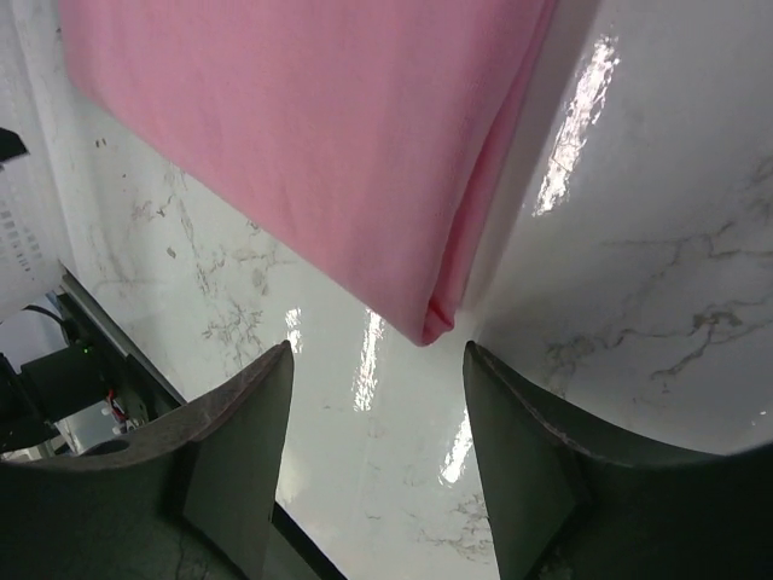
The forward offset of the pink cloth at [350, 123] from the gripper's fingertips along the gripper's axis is 0.044 m.
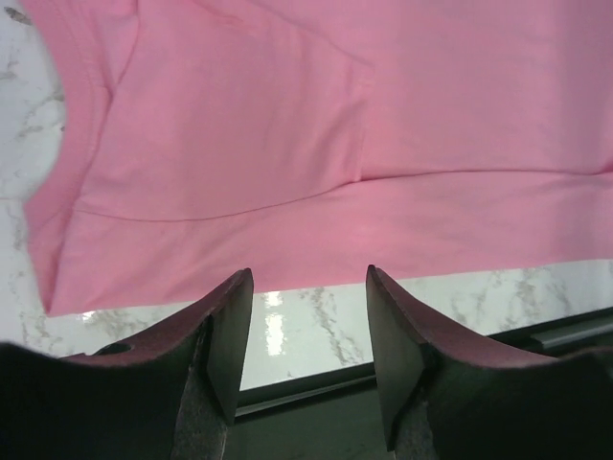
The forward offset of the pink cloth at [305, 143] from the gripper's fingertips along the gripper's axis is 0.171 m.
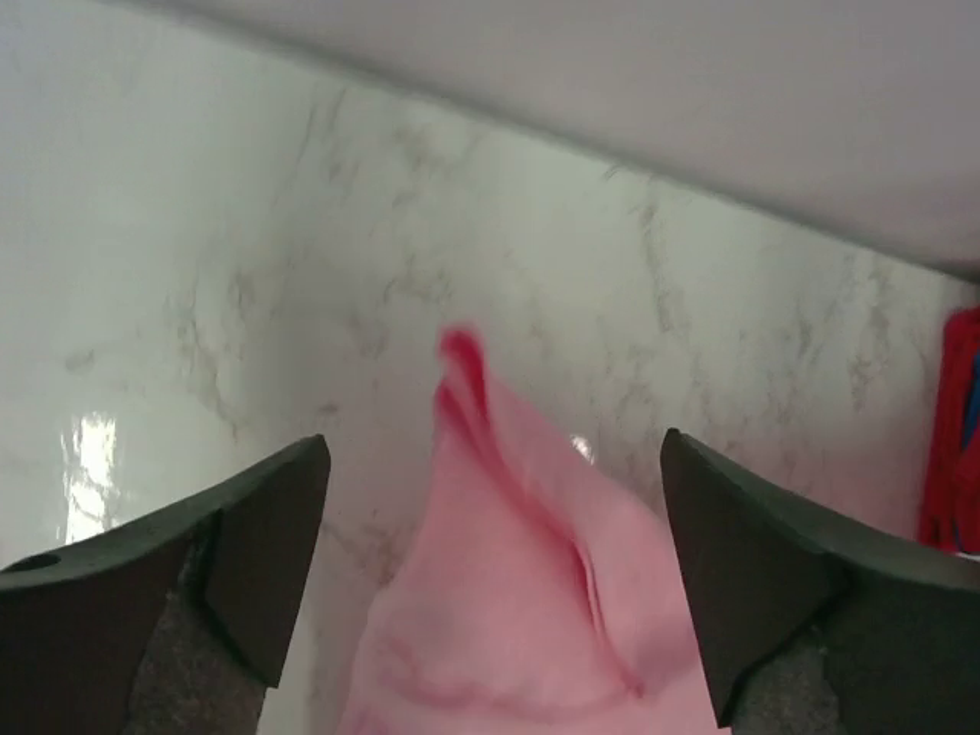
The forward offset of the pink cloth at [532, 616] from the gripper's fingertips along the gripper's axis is 0.037 m.
